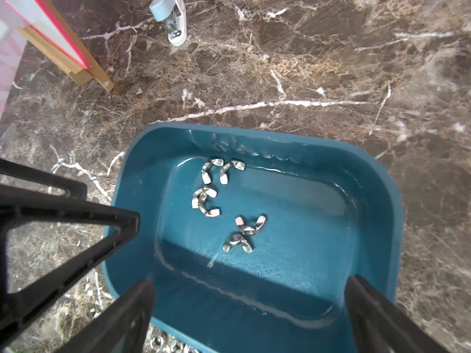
> How far must you still advance to be level with the box at 394,214 (centimeters)?
4.1 cm
> how to center the jaws on the box at 394,214? left or right, up or down, how much
(in centimeters)
Right: 9.3 cm and up: 1.2 cm
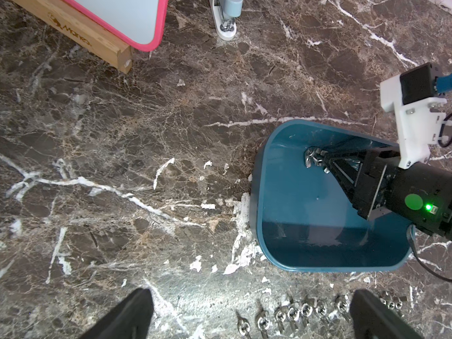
> How far must you still advance to be level with the wing nut at 314,157 (centimeters)?
23.7 cm
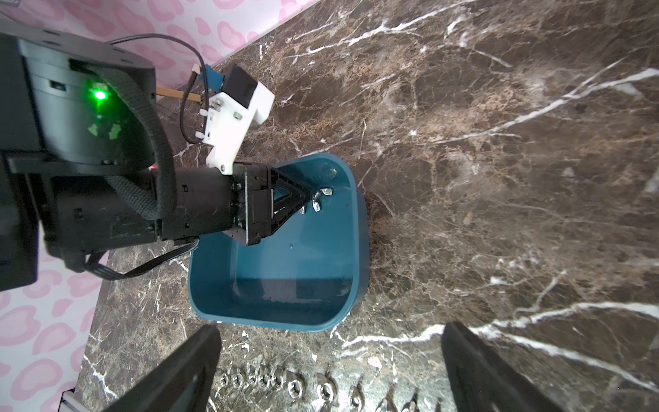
> How far must you still advance to be level with the wing nut at 324,191 (centimeters)?
22.0 cm
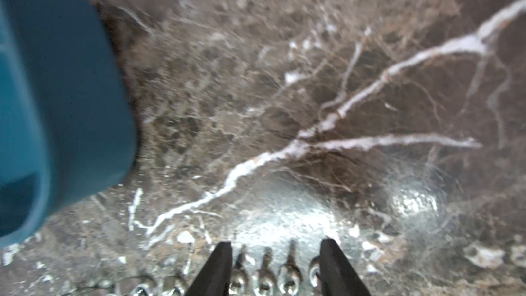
> How far must you still advance to be level with the box at 27,102 (centimeters)?
3.1 cm
